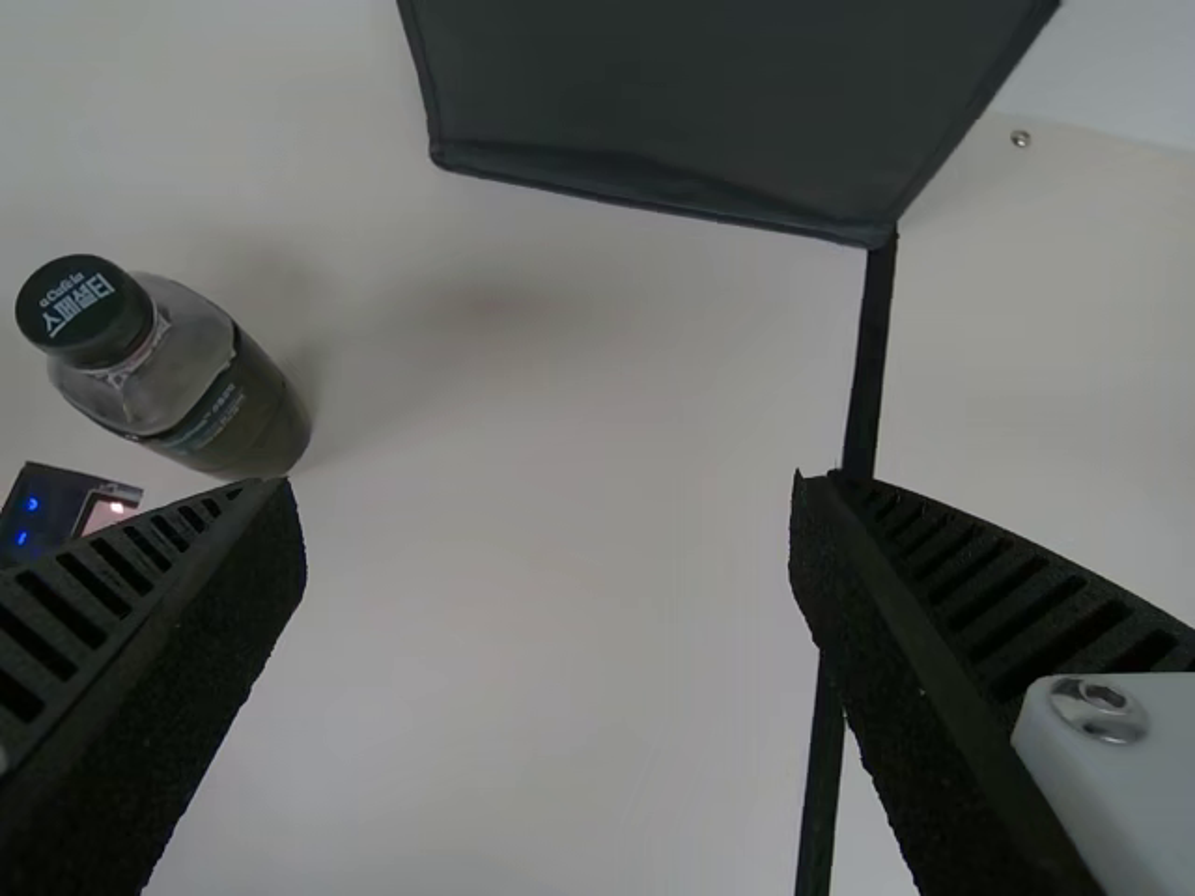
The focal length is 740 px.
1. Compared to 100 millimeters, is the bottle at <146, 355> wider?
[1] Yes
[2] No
2
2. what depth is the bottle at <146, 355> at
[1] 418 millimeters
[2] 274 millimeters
2
